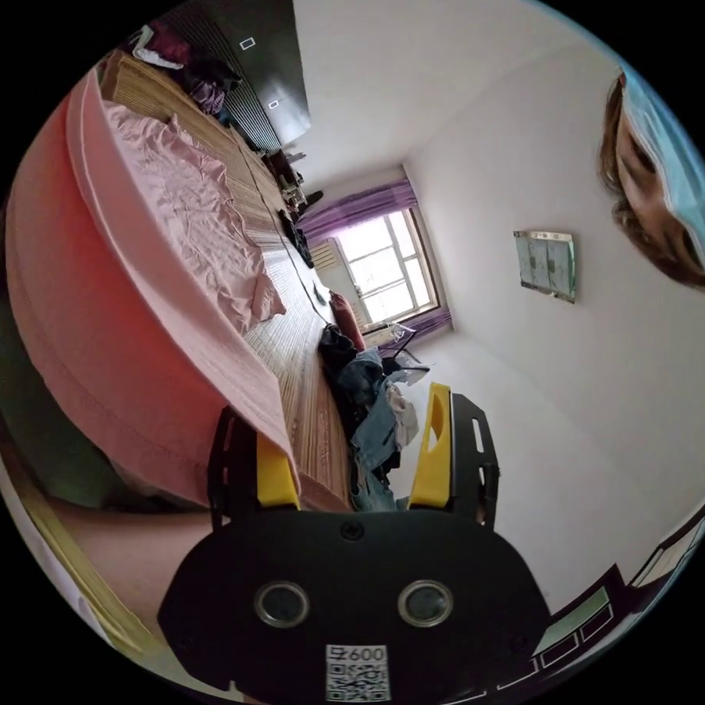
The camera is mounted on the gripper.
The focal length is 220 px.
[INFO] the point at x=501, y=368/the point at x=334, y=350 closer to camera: point at x=334, y=350
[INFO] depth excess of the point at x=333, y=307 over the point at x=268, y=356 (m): 1.77
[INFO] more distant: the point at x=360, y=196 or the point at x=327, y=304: point at x=360, y=196
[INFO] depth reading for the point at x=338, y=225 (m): 5.68
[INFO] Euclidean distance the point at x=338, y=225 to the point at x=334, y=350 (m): 5.60
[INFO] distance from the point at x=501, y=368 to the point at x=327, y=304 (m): 5.04
